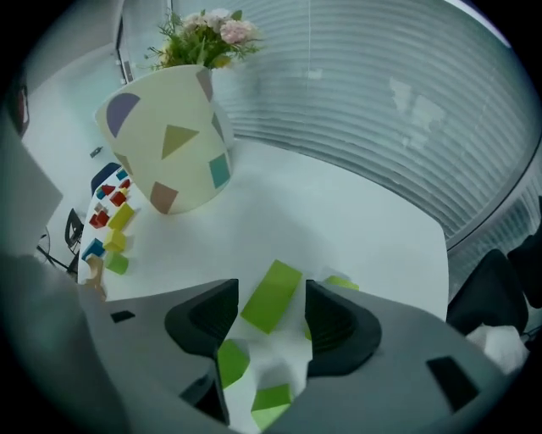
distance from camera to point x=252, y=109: 32.5 cm
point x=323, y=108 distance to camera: 22.7 cm
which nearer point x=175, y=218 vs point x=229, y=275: Point x=229, y=275
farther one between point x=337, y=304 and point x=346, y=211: Point x=346, y=211
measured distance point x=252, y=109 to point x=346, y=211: 39.5 cm
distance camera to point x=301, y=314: 10.3 cm
